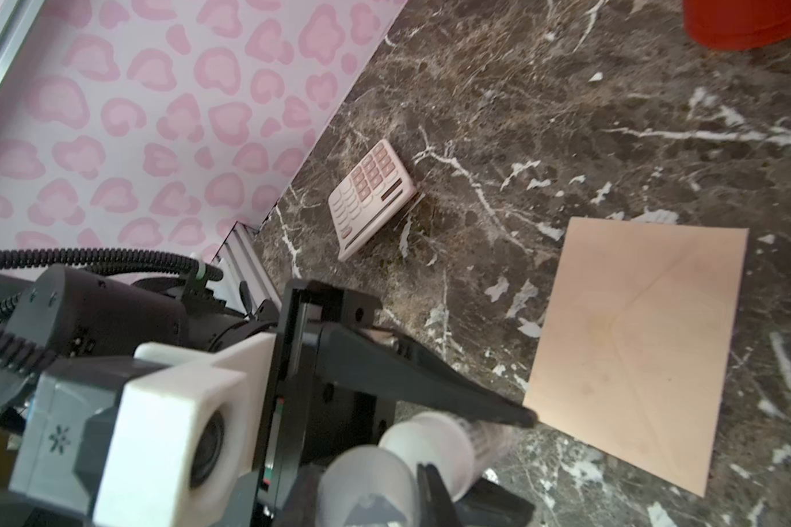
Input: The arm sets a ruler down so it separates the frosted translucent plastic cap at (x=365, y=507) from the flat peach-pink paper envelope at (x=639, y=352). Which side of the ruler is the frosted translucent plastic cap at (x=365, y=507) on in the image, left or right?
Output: left
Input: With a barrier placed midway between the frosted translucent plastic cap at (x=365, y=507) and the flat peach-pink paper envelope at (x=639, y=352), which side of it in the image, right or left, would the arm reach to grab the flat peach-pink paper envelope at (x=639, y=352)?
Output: right
